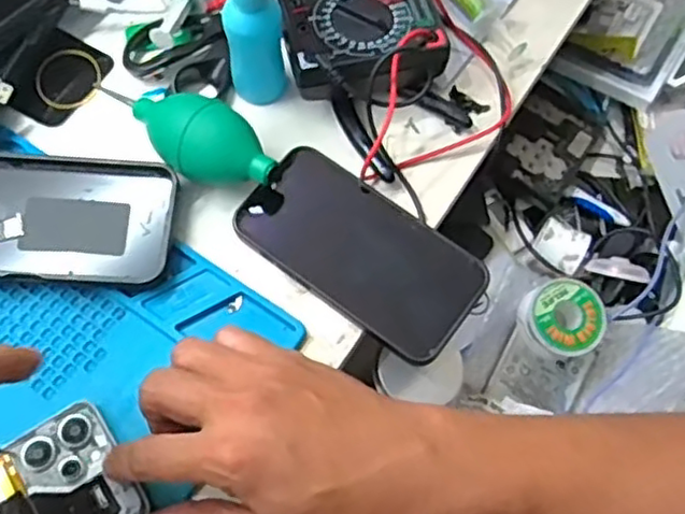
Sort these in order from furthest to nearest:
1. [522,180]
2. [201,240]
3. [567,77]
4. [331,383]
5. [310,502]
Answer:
[567,77]
[522,180]
[201,240]
[331,383]
[310,502]

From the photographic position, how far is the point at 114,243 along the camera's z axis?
42.2 cm

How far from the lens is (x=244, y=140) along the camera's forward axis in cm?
42.5

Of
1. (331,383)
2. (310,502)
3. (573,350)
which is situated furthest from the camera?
(573,350)

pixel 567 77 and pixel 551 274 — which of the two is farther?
pixel 567 77

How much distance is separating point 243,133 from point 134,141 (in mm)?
73

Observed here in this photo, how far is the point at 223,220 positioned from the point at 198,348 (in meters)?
0.11

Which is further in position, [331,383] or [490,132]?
[490,132]

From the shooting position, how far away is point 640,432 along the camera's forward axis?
0.35 metres

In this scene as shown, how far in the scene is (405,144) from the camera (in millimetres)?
469

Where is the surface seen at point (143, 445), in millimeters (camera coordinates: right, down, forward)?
(-93, 88, 331)

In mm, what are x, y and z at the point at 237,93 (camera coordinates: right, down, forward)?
(-71, -111, 481)

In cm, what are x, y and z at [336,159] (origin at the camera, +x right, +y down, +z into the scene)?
(-0.4, -6.4, 46.5)

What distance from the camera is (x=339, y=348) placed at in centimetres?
41.5

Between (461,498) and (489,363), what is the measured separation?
0.621ft

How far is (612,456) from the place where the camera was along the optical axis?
33.6 centimetres

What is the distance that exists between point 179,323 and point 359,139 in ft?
0.54

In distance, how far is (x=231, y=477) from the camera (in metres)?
0.31

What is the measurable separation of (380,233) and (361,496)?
16.5 centimetres

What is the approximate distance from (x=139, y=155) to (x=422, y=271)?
0.621ft

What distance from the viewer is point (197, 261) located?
42.8 cm

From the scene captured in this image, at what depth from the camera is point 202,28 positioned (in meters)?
0.50

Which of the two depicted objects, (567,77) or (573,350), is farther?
(567,77)
